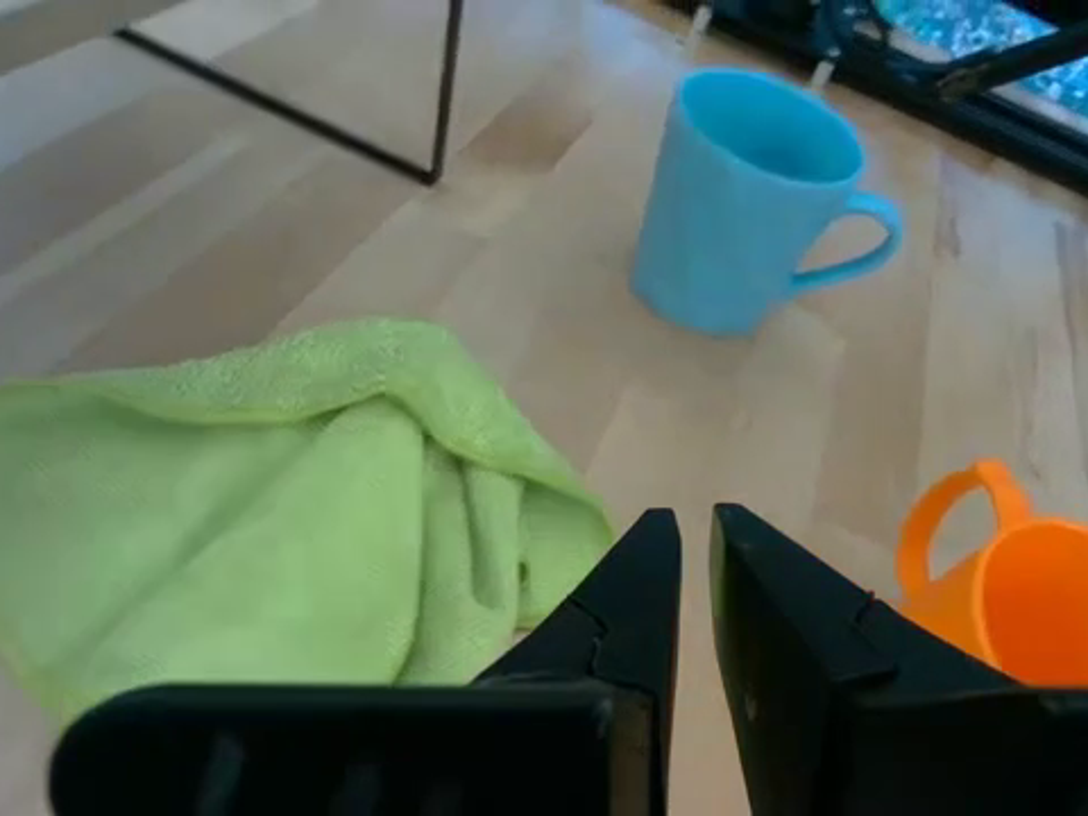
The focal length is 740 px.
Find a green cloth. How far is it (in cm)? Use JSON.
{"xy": [266, 499], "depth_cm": 22.8}
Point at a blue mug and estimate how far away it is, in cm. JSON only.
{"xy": [751, 193], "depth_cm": 29.5}
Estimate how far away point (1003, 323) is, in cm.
45.0
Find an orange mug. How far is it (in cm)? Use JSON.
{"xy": [1057, 613], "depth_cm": 23.2}
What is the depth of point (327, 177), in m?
0.360
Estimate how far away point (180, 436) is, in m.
0.245
